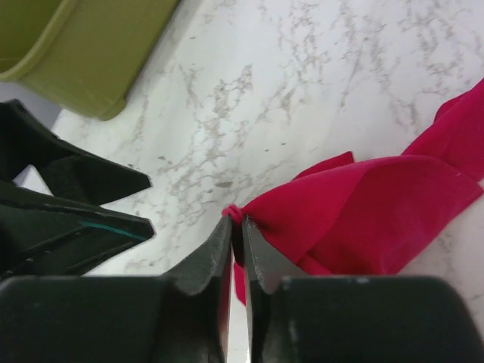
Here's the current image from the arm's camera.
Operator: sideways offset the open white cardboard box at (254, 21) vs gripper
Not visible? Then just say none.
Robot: none
Operator: Where in the image do you see the crimson shirt, and how far from the camera (in cm)? Not visible? Then just say none.
Robot: (363, 219), 25.8 centimetres
